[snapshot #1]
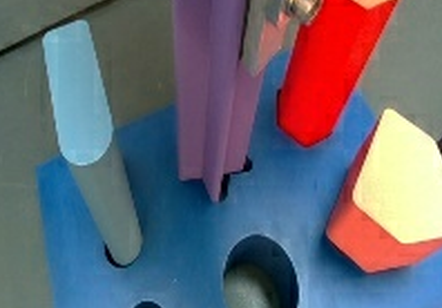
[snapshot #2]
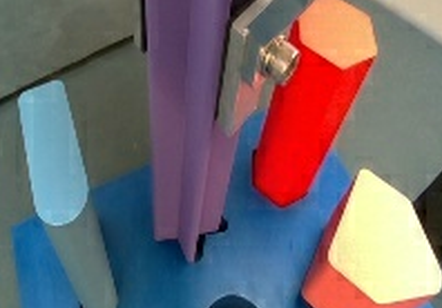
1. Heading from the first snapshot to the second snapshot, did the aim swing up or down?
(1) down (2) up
(2) up
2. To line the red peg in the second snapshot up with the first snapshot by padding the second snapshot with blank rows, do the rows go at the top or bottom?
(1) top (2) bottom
(2) bottom
